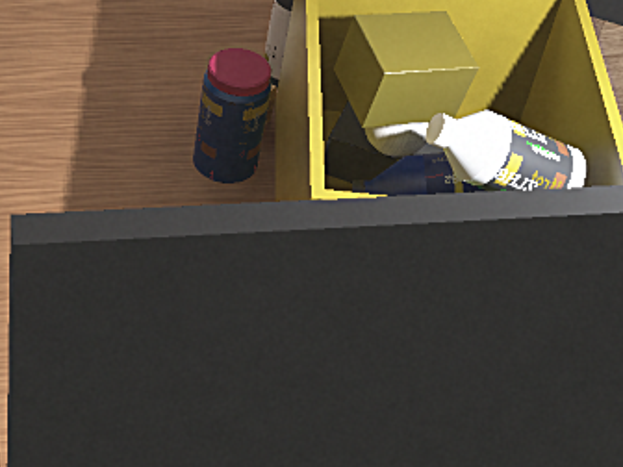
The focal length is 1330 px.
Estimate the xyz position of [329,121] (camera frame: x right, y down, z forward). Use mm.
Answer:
(20, -130, 1538)

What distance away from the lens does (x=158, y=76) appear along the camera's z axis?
1551mm

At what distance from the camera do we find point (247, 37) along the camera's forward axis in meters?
1.633

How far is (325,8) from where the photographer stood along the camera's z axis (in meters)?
1.450

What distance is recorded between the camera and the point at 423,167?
1.358 metres

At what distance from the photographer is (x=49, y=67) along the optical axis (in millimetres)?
1531

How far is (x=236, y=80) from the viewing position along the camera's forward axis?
1.347 metres

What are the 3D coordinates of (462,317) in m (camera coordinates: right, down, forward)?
(0.081, 0.045, 0.721)

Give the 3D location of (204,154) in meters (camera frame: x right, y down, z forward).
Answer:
(-0.113, -0.084, 1.415)

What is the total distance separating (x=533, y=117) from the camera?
151.6cm

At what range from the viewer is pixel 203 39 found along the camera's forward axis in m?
1.616

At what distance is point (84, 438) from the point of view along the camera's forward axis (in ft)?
2.362
